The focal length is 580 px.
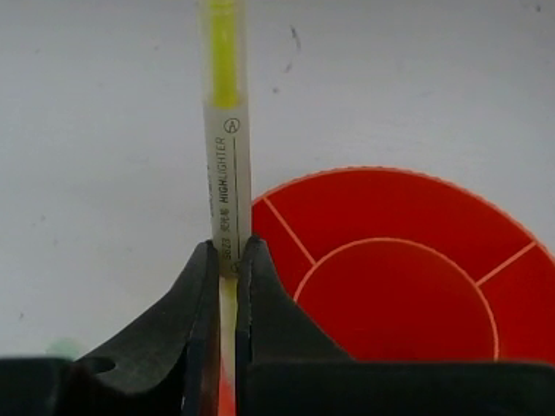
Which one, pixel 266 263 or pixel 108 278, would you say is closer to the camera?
pixel 266 263

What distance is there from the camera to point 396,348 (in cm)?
20.7

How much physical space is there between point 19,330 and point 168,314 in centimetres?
23.9

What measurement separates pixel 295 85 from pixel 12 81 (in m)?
0.194

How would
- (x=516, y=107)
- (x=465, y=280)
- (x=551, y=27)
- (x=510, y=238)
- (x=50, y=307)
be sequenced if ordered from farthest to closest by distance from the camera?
(x=551, y=27)
(x=516, y=107)
(x=50, y=307)
(x=510, y=238)
(x=465, y=280)

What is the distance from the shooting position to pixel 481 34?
397 millimetres

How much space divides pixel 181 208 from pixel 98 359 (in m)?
0.259

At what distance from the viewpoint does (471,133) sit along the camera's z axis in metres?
0.356

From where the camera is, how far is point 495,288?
0.217m

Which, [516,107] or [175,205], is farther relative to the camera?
[516,107]

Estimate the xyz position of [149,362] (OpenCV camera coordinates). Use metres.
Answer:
(-0.017, 0.020, 0.075)

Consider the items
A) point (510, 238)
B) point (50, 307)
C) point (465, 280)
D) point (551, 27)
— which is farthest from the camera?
point (551, 27)

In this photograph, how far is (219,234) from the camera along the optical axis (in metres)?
0.137

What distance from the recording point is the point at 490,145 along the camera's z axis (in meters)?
0.351

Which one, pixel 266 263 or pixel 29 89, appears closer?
pixel 266 263

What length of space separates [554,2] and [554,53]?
5.2 cm

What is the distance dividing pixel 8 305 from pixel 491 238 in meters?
0.244

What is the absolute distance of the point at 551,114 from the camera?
36.3 cm

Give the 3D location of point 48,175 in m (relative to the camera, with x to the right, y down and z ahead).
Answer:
(-0.139, -0.020, 0.346)

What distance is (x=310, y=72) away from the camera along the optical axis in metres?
0.382

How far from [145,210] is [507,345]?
205mm

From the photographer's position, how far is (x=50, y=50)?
0.398 meters

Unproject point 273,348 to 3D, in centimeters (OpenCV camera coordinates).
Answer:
(-0.1, 2.0, 8.2)
